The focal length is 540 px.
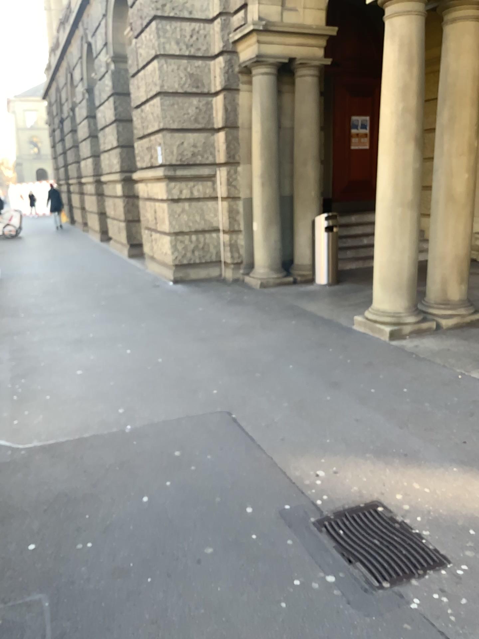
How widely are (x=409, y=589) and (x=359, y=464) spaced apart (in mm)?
953

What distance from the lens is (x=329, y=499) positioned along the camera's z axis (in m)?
2.79

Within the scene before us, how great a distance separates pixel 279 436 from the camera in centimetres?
343

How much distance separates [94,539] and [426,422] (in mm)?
2178

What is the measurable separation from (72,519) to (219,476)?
80cm

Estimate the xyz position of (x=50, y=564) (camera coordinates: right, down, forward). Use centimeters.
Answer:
(-81, 107, 229)

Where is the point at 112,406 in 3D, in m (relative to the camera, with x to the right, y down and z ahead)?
(-0.91, 0.68, 3.89)

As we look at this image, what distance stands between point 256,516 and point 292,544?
0.83 ft

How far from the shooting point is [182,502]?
2746 millimetres

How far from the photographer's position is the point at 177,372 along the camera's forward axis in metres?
4.56

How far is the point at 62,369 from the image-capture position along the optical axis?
461cm

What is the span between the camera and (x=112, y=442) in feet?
11.1

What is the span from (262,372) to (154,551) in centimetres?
229

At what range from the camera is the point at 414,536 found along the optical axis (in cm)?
249

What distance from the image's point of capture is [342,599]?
212 centimetres

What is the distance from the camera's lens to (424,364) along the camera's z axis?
4.48m

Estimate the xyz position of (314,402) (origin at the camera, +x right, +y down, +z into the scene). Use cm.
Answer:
(55, 65, 391)

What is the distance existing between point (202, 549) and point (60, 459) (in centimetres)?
119
